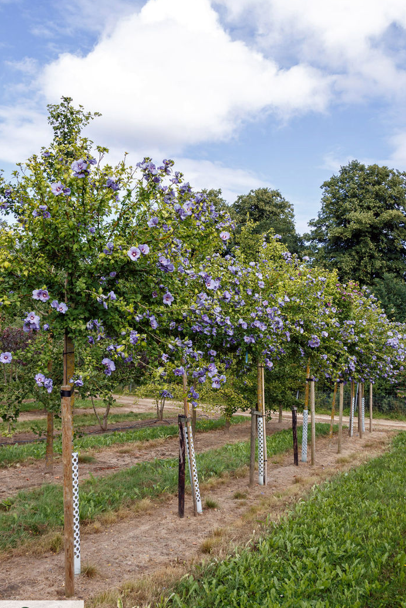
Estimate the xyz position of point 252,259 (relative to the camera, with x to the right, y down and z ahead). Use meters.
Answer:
(0.99, -0.89, 9.37)

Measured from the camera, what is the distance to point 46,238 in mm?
4324

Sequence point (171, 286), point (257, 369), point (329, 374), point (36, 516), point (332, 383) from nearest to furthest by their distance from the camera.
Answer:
point (171, 286) < point (36, 516) < point (257, 369) < point (329, 374) < point (332, 383)

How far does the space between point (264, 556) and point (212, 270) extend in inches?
146

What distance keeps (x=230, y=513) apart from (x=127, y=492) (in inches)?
68.5

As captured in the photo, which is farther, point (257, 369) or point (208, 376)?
point (257, 369)

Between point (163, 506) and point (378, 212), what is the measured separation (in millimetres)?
29906

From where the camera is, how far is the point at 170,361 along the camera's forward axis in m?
6.13

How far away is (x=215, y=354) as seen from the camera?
5.98 m

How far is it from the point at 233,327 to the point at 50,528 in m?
3.60

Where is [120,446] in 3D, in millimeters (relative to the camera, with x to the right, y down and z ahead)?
(-2139, 3707, 11869)

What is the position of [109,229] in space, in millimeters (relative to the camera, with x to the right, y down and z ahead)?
(-918, -726, 4556)

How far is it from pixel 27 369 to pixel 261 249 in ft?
17.1

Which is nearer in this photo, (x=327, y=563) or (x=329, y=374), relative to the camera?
(x=327, y=563)

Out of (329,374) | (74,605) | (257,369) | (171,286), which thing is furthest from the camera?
(329,374)

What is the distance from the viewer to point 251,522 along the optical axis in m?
6.13

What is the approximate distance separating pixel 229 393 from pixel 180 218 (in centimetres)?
793

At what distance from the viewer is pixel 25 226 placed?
14.2 ft

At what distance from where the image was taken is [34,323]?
4.09m

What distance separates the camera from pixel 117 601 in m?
3.94

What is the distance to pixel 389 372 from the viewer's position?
14.7 m

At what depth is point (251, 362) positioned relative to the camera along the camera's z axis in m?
8.95

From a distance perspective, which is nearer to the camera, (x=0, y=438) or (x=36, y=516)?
(x=36, y=516)
